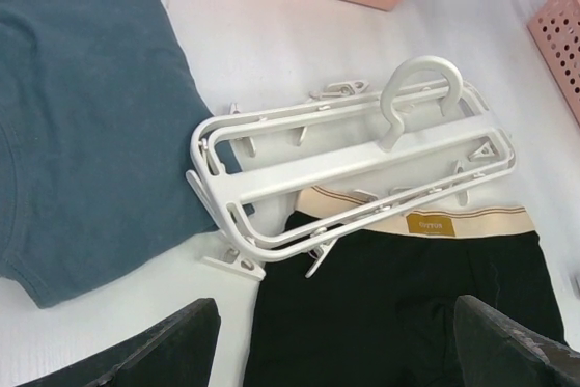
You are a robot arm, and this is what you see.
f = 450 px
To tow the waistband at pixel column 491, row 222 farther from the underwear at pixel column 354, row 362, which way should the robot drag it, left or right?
right
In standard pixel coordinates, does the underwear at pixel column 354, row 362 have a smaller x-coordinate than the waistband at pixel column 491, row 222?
yes
